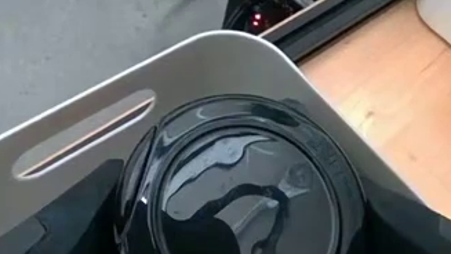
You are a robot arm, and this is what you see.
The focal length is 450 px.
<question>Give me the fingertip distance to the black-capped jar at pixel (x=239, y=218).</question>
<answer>3.2 centimeters</answer>
